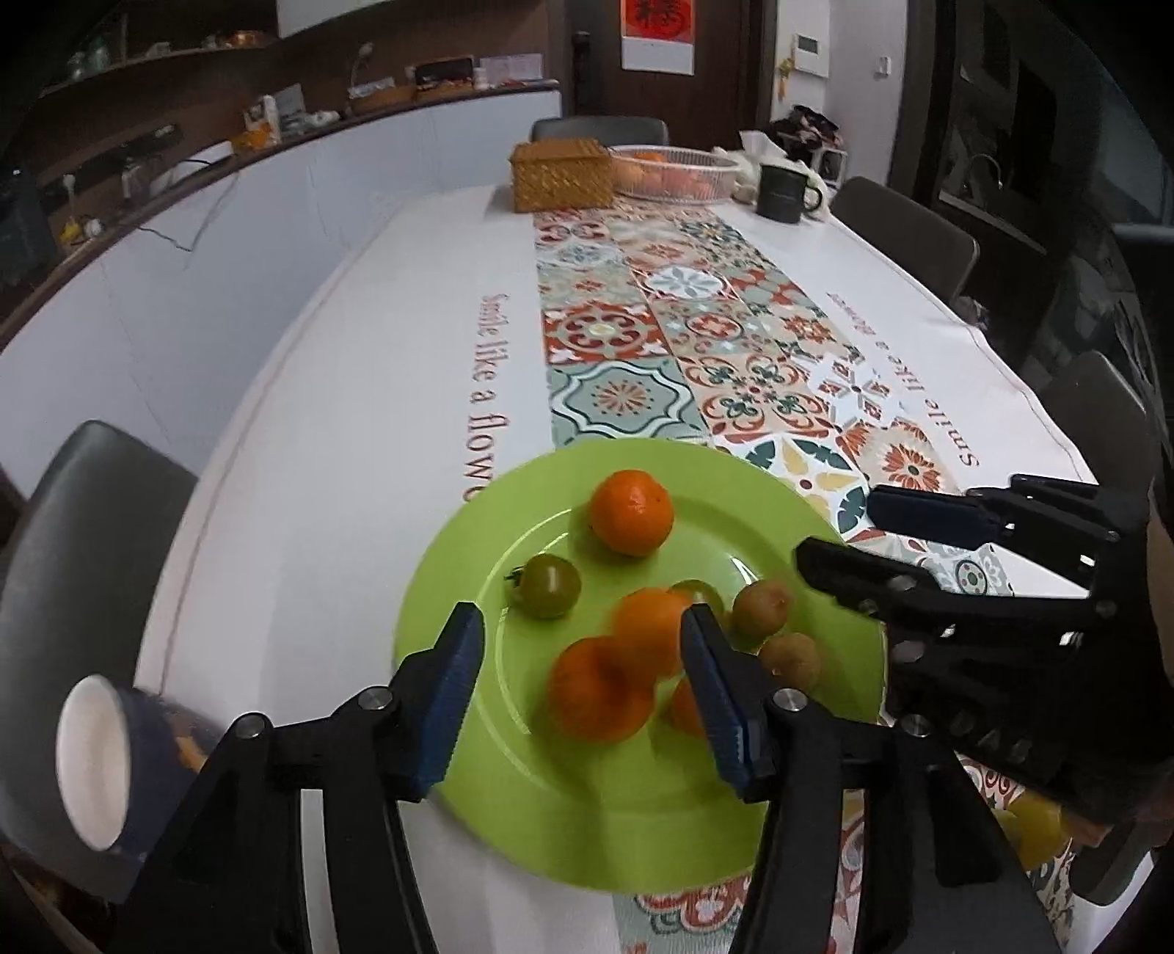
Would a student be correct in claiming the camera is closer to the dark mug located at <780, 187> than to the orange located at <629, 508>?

No

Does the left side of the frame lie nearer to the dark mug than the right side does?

No

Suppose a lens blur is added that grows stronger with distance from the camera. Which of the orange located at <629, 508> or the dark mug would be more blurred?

The dark mug

